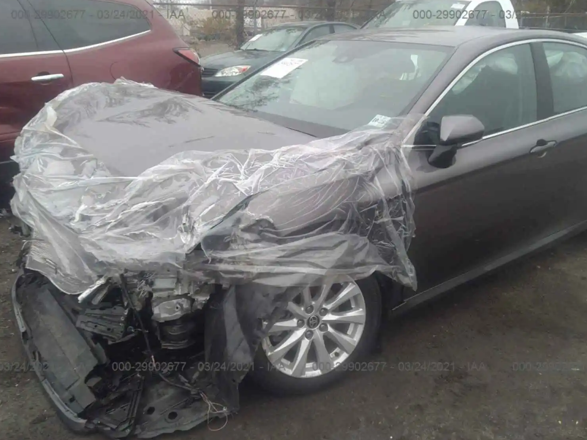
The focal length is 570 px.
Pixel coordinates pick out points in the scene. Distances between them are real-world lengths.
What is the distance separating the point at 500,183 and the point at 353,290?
3.92 feet

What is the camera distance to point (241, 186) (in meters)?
2.32

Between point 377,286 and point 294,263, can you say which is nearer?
point 294,263

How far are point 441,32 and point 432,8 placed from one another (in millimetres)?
5254

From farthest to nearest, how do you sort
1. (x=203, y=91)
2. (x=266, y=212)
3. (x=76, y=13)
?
(x=203, y=91), (x=76, y=13), (x=266, y=212)

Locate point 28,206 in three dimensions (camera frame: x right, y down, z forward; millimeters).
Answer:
(-1239, -65, 2691)

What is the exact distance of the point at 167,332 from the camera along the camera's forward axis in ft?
7.60

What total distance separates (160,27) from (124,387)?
3.98 m

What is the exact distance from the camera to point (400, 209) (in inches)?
106

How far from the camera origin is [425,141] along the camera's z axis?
9.47 feet

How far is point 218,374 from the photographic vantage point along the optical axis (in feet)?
7.61

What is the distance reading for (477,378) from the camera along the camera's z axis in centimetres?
291

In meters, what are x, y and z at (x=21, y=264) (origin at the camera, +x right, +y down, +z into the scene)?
(-1.50, 0.25, 3.18)

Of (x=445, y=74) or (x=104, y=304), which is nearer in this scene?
(x=104, y=304)

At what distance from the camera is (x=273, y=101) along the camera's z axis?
3594mm

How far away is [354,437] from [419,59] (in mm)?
2078

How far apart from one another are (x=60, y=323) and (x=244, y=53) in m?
6.88

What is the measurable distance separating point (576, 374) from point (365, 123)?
1.72 m

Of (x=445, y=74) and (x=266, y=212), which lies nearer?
(x=266, y=212)

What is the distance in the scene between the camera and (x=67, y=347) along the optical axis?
2.53m

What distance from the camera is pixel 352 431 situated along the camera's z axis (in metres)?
2.49

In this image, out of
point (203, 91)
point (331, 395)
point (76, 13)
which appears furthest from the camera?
point (203, 91)

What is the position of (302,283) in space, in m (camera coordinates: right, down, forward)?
(0.04, 0.26, 2.32)
